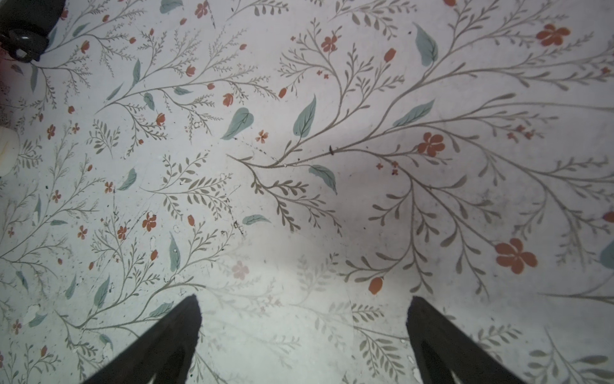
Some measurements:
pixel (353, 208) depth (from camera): 0.153 m
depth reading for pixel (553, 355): 0.115 m
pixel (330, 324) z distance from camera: 0.148 m
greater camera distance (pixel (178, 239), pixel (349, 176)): Pixel (178, 239)
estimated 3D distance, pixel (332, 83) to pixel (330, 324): 0.166 m
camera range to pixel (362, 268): 0.147 m
